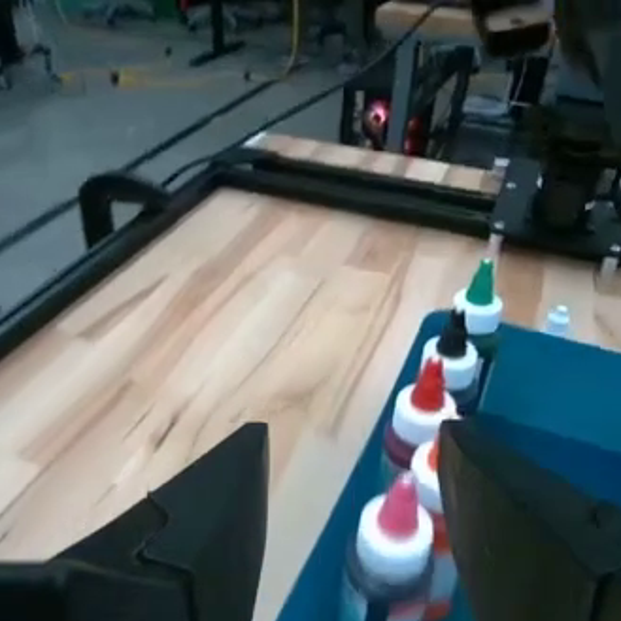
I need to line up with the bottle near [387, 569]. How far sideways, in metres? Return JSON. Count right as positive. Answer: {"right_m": 0.020}
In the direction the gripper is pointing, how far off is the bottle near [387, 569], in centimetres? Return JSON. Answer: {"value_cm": 8.1}
